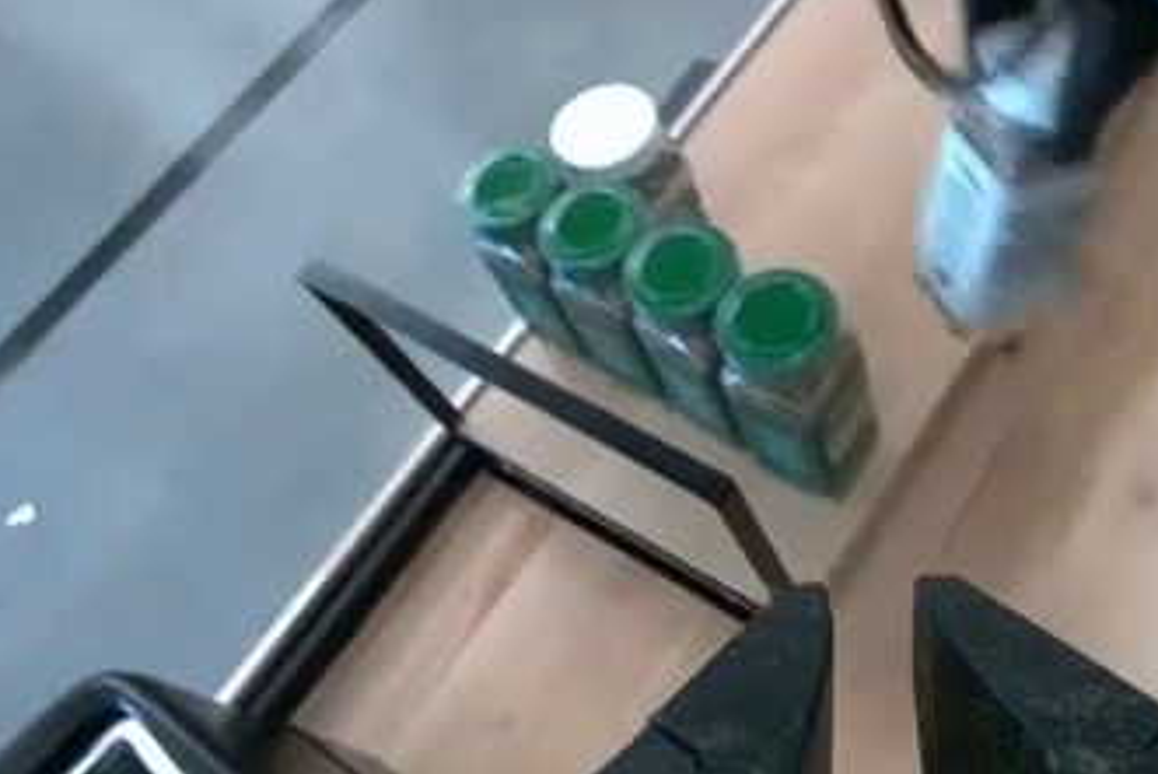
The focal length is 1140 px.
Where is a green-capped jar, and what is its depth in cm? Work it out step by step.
Position in the image: (795, 376)
Endpoints: (728, 402), (867, 367)
Apparent span = √((867 − 728)² + (402 − 367)²) = 143 px
True span ≈ 5.4 cm
Distance = focal length × true span / apparent span = 1140 × 5.4 / 143 = 43.0 cm
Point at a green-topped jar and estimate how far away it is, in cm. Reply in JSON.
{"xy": [592, 222], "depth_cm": 44.7}
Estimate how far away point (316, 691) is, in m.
0.540
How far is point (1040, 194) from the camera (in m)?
0.363
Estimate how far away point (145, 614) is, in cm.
151.1
